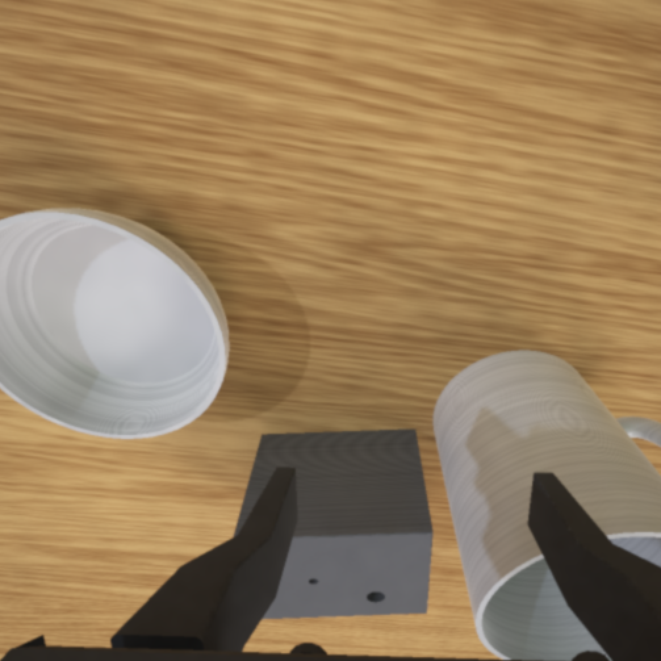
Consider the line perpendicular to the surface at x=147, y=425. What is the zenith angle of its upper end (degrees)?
84 degrees
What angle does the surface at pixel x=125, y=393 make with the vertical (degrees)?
32 degrees
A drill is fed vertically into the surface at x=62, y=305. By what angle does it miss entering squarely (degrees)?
0 degrees
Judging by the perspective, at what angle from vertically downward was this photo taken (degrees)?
29 degrees
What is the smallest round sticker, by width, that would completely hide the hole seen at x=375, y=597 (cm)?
0.9 cm
